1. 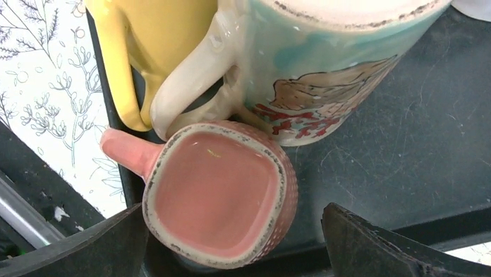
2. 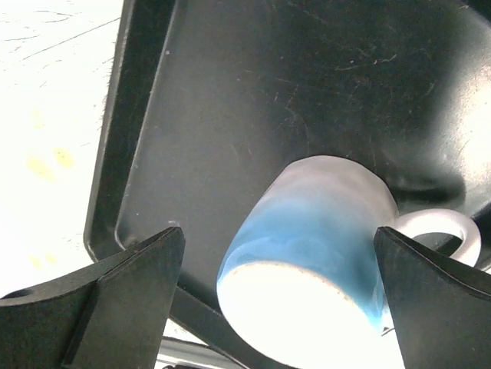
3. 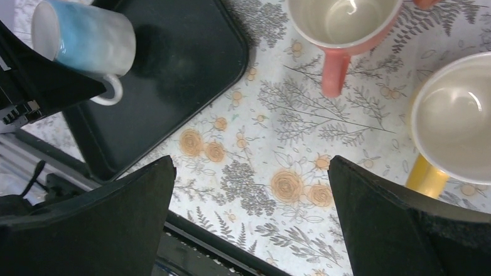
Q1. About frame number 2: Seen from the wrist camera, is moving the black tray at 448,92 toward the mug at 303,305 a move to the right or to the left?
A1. left

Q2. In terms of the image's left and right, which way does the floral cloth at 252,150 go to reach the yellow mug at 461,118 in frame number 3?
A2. right

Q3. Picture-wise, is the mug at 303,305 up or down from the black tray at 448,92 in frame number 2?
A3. down

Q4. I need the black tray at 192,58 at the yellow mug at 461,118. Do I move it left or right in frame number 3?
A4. right

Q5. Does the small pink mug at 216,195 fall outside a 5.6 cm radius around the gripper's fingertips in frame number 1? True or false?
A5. false

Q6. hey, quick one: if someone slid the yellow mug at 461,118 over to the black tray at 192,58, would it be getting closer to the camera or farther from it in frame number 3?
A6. farther

